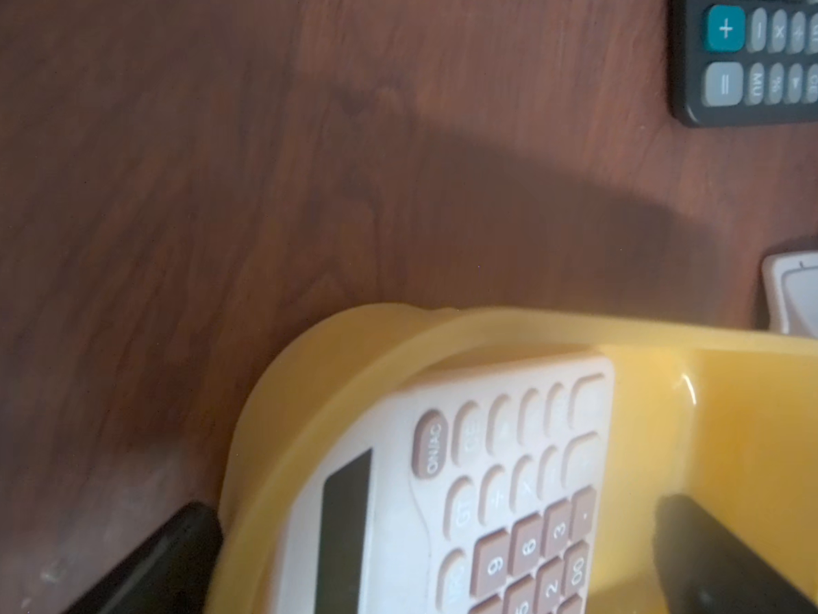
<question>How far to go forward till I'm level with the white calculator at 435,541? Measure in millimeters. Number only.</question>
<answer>8</answer>
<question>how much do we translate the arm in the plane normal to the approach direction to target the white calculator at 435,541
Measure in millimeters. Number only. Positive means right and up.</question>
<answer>-2, -21</answer>
